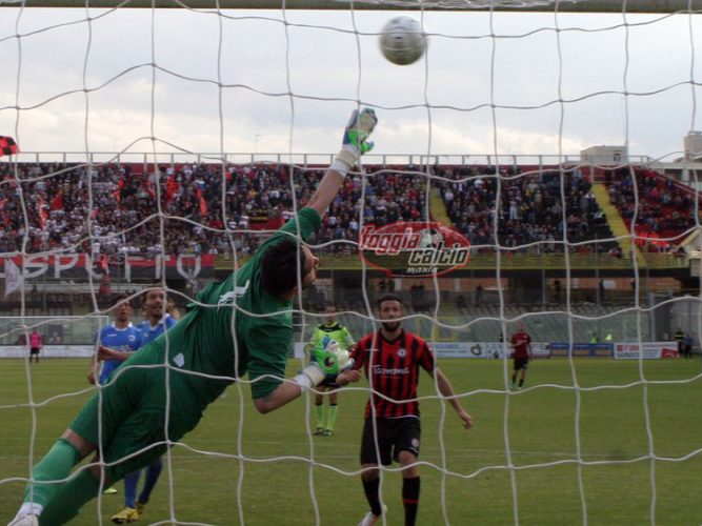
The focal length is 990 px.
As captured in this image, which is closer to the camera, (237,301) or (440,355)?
(237,301)

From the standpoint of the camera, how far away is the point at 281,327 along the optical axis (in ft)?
13.7

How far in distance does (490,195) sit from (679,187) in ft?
59.6

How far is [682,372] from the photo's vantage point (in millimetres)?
25721

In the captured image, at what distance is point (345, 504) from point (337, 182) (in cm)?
426

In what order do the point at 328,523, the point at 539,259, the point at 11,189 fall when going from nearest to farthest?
the point at 328,523
the point at 11,189
the point at 539,259

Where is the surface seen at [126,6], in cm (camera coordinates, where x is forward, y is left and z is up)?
(486, 110, 126)

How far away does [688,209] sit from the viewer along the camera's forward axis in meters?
10.4

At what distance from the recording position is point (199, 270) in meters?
28.3

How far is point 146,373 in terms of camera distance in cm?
430

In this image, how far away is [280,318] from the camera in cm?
419

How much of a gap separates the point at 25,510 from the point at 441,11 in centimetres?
301

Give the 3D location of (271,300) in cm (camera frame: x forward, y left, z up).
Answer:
(427, 34, -16)

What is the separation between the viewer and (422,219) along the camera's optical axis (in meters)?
28.0

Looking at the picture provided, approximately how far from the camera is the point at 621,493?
28.0ft

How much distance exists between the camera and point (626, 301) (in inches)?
1253

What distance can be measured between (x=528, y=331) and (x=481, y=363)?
491 cm

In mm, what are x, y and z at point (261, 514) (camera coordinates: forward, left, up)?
(7743, 699, -1969)

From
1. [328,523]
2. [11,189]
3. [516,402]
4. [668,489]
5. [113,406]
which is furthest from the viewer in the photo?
[11,189]

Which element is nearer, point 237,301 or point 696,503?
point 237,301

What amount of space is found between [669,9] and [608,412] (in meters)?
11.9

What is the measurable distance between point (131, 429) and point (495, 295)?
28.1 meters

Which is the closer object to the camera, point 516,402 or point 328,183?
point 328,183
